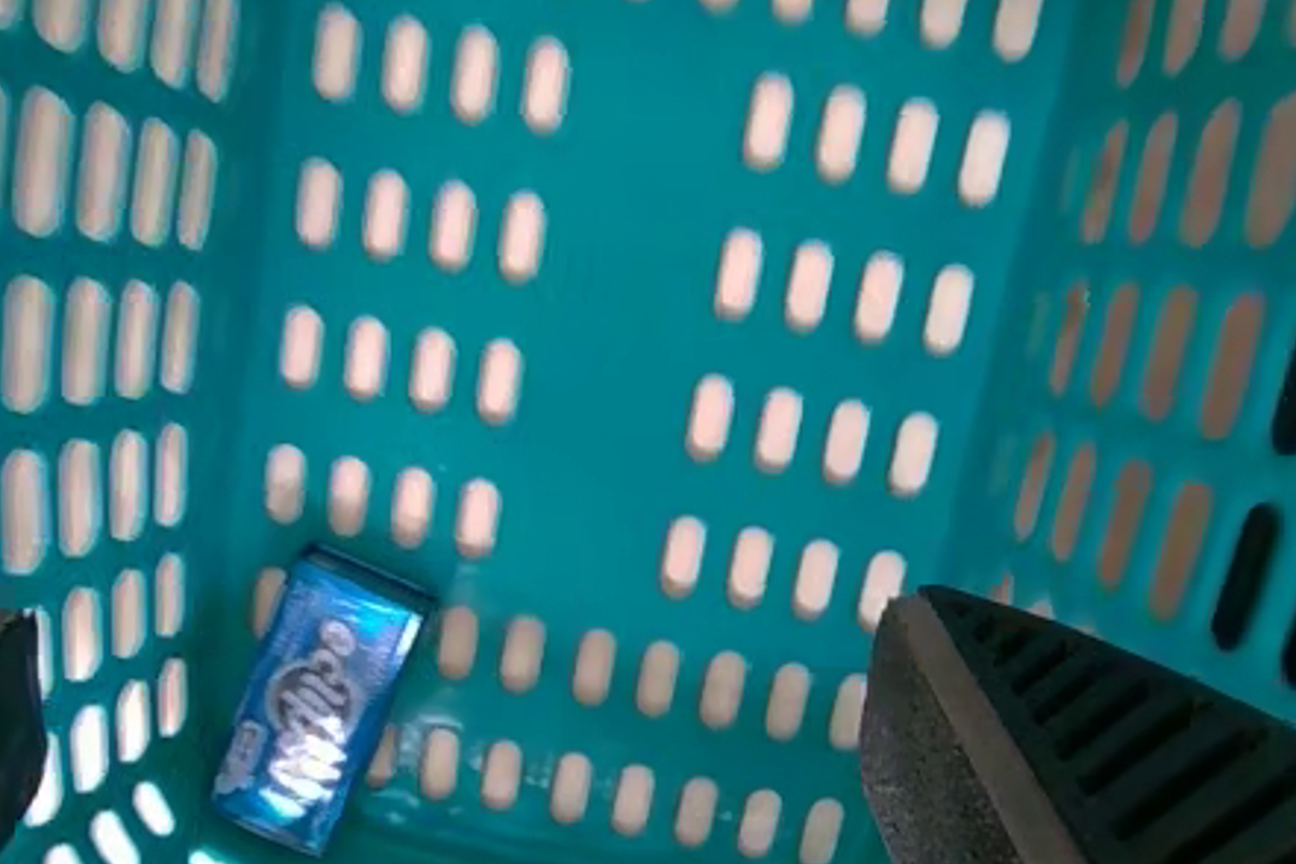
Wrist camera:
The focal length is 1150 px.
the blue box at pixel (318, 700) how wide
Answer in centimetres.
Just about 3.7 centimetres.

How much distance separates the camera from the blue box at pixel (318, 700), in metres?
0.303 metres, roughly.

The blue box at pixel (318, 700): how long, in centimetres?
Best guess, 8.0 centimetres.

